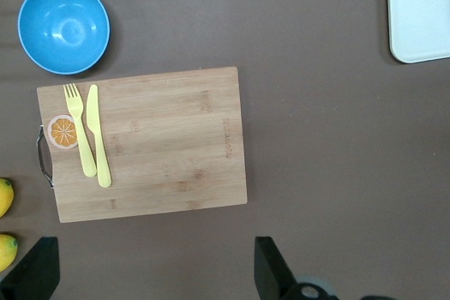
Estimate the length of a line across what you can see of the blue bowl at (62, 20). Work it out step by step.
True span ~ 13.2 cm
Edge pixels: (18, 27), (109, 27)
Span in pixels = 109 - 18 = 91 px
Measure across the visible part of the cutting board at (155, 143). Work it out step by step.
True span ~ 32.2 cm
Edge pixels: (50, 154), (241, 135)
Span in pixels = sqrt((241 - 50)**2 + (154 - 135)**2) = 192 px
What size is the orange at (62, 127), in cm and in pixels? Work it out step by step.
True span ~ 5.6 cm
Edge pixels: (62, 115), (62, 148)
Span in pixels = 148 - 115 = 33 px
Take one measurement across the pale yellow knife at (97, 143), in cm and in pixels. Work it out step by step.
True span ~ 16.7 cm
Edge pixels: (89, 89), (104, 187)
Span in pixels = sqrt((104 - 89)**2 + (187 - 89)**2) = 99 px
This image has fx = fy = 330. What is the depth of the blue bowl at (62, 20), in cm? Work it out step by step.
Depth = focal length * true span / span in pixels = 330 * 13.2 / 91 = 47.9 cm
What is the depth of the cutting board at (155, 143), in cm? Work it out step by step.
Depth = focal length * true span / span in pixels = 330 * 32.2 / 192 = 55.3 cm
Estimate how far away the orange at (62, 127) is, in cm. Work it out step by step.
Depth = focal length * true span / span in pixels = 330 * 5.6 / 33 = 56.0 cm
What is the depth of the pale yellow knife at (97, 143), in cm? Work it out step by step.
Depth = focal length * true span / span in pixels = 330 * 16.7 / 99 = 55.7 cm
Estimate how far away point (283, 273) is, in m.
0.116
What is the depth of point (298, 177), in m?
0.586
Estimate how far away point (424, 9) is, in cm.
54.7
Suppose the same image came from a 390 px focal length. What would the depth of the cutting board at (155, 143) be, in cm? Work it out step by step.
Depth = focal length * true span / span in pixels = 390 * 32.2 / 192 = 65.4 cm
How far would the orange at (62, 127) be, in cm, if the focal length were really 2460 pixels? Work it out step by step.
Depth = focal length * true span / span in pixels = 2460 * 5.6 / 33 = 417.5 cm
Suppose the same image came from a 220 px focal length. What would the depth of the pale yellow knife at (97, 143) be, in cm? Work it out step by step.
Depth = focal length * true span / span in pixels = 220 * 16.7 / 99 = 37.1 cm
